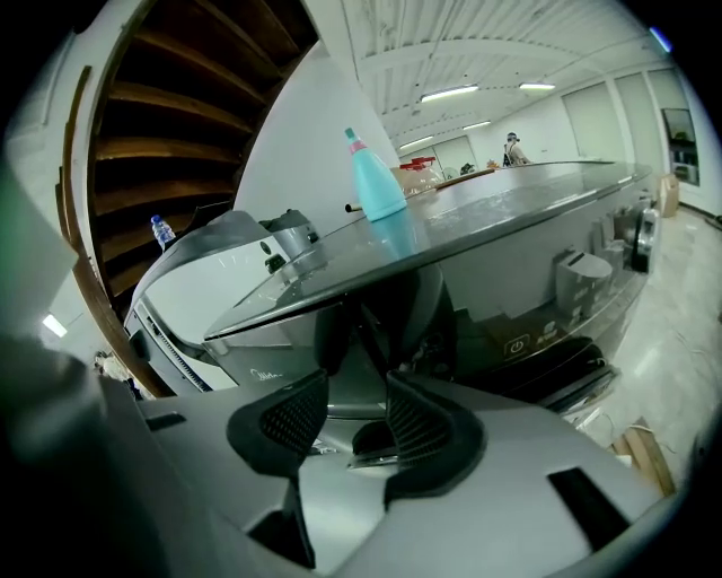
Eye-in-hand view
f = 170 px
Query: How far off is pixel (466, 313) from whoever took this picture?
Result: 0.085 m
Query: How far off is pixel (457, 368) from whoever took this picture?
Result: 0.097 m
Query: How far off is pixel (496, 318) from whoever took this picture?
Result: 0.082 m
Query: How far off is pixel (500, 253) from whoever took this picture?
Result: 0.081 m
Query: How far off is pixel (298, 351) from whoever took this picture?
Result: 0.110 m
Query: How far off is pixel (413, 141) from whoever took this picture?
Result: 3.762 m
